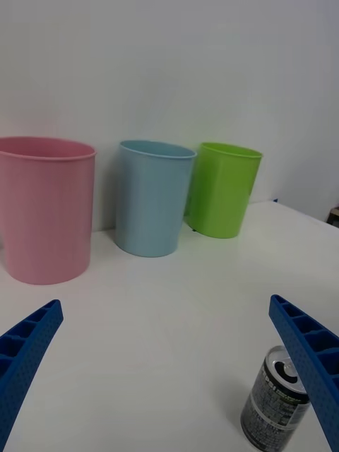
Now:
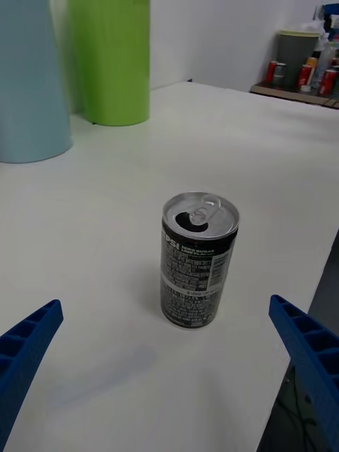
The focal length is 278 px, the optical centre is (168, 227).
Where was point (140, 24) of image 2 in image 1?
[251, 172]
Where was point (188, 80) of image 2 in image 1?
[274, 200]
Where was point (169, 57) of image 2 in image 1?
[263, 182]
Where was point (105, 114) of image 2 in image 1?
[206, 225]
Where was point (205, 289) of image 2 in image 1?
[285, 425]
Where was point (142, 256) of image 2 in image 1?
[228, 370]
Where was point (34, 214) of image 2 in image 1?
[148, 305]
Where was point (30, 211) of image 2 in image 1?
[145, 302]
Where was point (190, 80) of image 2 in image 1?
[276, 200]
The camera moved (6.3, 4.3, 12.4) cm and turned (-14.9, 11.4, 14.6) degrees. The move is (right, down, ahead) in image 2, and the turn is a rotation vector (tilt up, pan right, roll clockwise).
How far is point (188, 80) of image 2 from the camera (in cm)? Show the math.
In image 1: (274, 200)
Lens distortion: small
Without the rotation = (274, 200) rotated by (14.9, -11.4, -14.6) degrees = (200, 107)
Disparity in y = 107 - 80 = 27 px
Pixels from centre = 107 - 227 = -120 px
Depth = (focal length * move down - pixels from centre * move ahead) / disparity = (278 * 4.3 - (-120) * 12.4) / 27 = (1195.4 - (-1488)) / 27 = 2683.4 / 27 = 99.4 cm
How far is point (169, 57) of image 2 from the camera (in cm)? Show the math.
In image 1: (263, 182)
Lens distortion: small
Without the rotation = (263, 182) rotated by (14.9, -11.4, -14.6) degrees = (186, 90)
Disparity in y = 90 - 57 = 33 px
Pixels from centre = 90 - 227 = -137 px
Depth = (focal length * move down - pixels from centre * move ahead) / disparity = (278 * 4.3 - (-137) * 12.4) / 33 = (1195.4 - (-1698.8)) / 33 = 2894.2 / 33 = 87.7 cm
